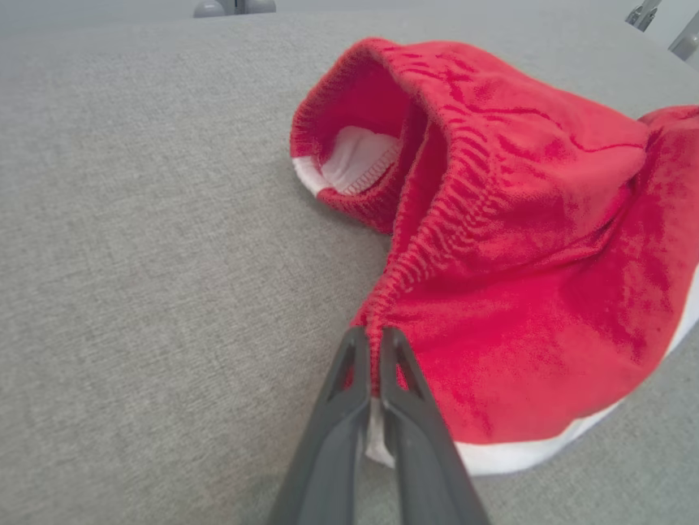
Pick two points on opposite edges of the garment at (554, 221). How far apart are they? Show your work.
Actual span ≈ 13.3 cm
Edges: (536, 462), (564, 91)
Span in pixels = √((564 - 536)² + (462 - 91)²) = 372 px
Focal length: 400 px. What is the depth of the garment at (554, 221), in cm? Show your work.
Depth = focal length · actual span / span in pixels = 400 · 13.3 / 372 = 14.3 cm
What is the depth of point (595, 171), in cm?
13.7
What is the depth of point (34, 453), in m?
0.106
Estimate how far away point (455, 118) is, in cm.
11.5
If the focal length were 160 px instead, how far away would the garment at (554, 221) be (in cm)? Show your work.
Depth = focal length · actual span / span in pixels = 160 · 13.3 / 372 = 5.7 cm
